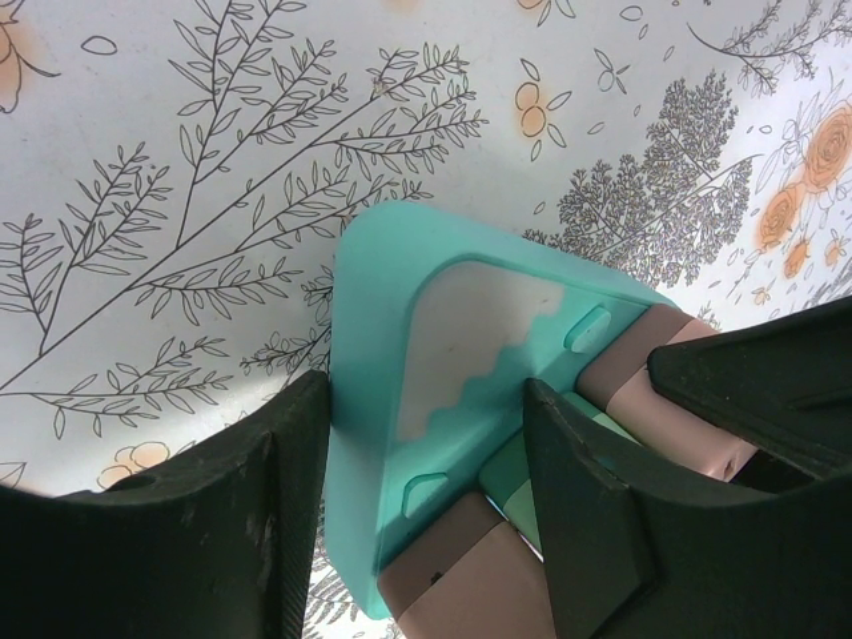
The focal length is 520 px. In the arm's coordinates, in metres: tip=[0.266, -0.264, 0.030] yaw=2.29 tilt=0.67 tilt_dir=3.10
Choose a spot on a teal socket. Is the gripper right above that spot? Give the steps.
Teal socket: pixel (381, 306)
Where the gripper would land: (425, 386)
Error right in the picture ≈ -0.020 m
Error up in the picture ≈ 0.035 m
Picture right, in the arm's axes = (cos(yaw), sin(yaw)) = (cos(2.29), sin(2.29)) = (-0.659, 0.752)
Picture up, in the arm's axes = (-sin(yaw), cos(yaw)) = (-0.752, -0.659)
Move = error right · picture right + error up · picture up = -0.020 · (-0.659, 0.752) + 0.035 · (-0.752, -0.659) = (-0.013, -0.038) m
New position = tip + move = (0.266, -0.264) + (-0.013, -0.038) = (0.253, -0.302) m
Length of the move = √((-0.013)² + (-0.038)²) = 0.040 m
Lined up (within 0.02 m)? 0.040 ≥ 0.02, so no
